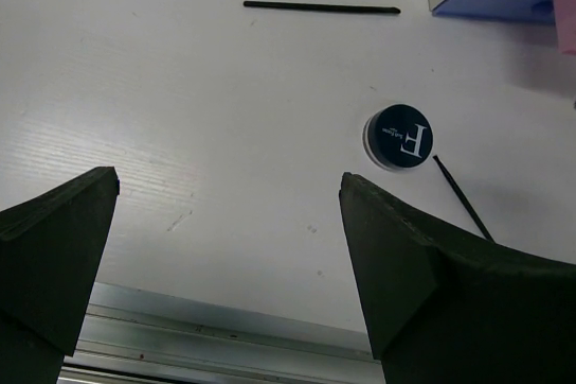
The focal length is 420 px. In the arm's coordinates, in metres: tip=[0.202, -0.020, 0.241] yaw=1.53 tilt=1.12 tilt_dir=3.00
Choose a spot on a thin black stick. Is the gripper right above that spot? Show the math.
Thin black stick: at (446, 172)
Going straight down, the gripper lands at: (182, 208)
Error right in the picture ≈ 0.271 m
Error up in the picture ≈ 0.041 m
Picture right, in the arm's axes = (cos(yaw), sin(yaw)) = (cos(1.53), sin(1.53)) = (0.041, 0.999)
Picture up, in the arm's axes = (-sin(yaw), cos(yaw)) = (-0.999, 0.041)
Move = error right × picture right + error up × picture up = 0.271 × (0.041, 0.999) + 0.041 × (-0.999, 0.041) = (-0.030, 0.272) m
Goal = tip + move = (0.202, -0.020) + (-0.030, 0.272) = (0.172, 0.252) m
Length of the move = √((-0.030)² + 0.272²) = 0.274 m
Lined up (within 0.02 m)? 0.274 ≥ 0.02, so no
